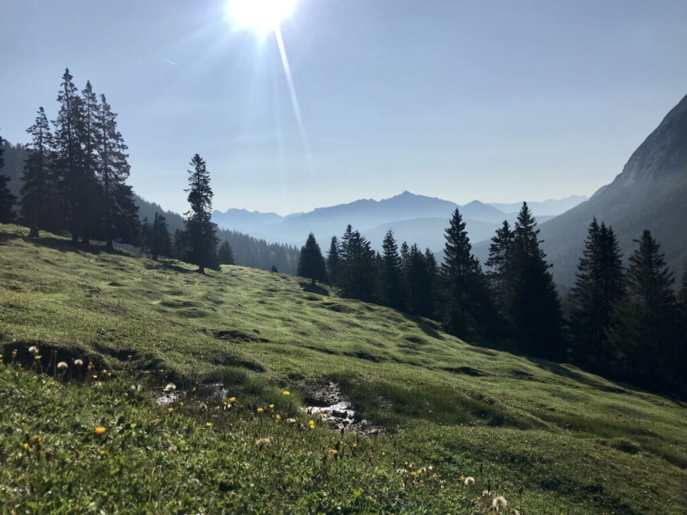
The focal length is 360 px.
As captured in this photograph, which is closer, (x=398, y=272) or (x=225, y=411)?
(x=225, y=411)

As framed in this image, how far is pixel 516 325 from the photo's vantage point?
187 ft

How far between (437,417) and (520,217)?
5162cm

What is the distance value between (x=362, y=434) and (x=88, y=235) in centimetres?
5201

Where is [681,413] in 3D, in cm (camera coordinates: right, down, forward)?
(2892, 1335, 3120)

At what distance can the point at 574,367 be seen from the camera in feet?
160

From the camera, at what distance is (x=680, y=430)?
79.0 ft

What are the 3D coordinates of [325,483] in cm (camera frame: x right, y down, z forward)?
(-36, 438, 706)

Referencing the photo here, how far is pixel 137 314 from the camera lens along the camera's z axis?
2452 centimetres

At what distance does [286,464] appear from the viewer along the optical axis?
7469 millimetres

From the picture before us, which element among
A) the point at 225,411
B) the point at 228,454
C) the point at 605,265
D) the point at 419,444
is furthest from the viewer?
the point at 605,265

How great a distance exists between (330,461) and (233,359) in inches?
507

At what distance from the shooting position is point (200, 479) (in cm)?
625

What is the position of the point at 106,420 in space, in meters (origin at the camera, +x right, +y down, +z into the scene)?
(-4.84, 3.34, 7.44)

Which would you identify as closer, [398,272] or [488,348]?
[488,348]

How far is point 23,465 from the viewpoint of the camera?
208 inches

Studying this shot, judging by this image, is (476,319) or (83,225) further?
(476,319)

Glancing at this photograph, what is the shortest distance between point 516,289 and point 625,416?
32.0 meters

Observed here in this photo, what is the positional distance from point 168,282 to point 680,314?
62.5 metres

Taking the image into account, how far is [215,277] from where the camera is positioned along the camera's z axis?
59000 millimetres

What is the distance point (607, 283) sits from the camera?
5372 cm

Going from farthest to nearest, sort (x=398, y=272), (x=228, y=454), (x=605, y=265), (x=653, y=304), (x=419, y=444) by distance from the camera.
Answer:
(x=398, y=272) > (x=605, y=265) > (x=653, y=304) > (x=419, y=444) > (x=228, y=454)

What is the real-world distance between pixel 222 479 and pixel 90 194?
55.7 meters
